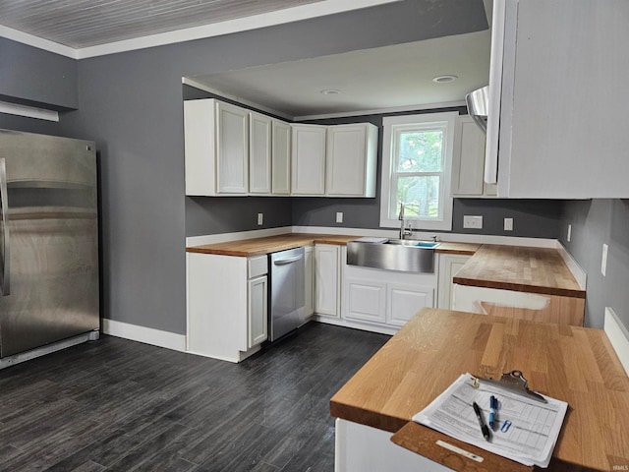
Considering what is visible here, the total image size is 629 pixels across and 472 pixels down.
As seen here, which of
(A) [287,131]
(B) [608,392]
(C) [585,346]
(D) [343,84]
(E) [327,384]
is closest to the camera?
(B) [608,392]

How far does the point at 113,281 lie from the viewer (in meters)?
3.81

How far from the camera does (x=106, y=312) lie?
388cm

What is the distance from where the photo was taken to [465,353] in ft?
4.11

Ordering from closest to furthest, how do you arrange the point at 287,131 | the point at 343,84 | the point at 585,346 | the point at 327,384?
the point at 585,346
the point at 327,384
the point at 343,84
the point at 287,131

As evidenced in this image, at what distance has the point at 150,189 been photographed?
11.6ft

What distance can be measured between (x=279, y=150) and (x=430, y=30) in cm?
199

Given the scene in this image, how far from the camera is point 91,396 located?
2646 millimetres

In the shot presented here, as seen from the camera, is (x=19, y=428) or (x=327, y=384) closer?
(x=19, y=428)

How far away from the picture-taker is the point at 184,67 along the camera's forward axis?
326 centimetres

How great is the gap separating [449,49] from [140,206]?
273 centimetres

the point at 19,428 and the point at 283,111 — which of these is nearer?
the point at 19,428

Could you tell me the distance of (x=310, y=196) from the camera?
4500 millimetres

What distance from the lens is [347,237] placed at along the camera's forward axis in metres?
4.42

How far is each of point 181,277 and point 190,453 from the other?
1637mm

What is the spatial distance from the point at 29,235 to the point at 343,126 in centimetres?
292

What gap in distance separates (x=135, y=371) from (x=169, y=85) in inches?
88.5

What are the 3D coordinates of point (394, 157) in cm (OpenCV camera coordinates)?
(85, -83, 439)

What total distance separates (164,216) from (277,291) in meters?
1.14

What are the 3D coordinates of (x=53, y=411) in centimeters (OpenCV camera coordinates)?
(-156, 105, 246)

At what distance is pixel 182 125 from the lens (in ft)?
10.9

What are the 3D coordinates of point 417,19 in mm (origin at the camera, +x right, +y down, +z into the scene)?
(606, -1278, 2432)

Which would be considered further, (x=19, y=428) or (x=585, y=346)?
(x=19, y=428)
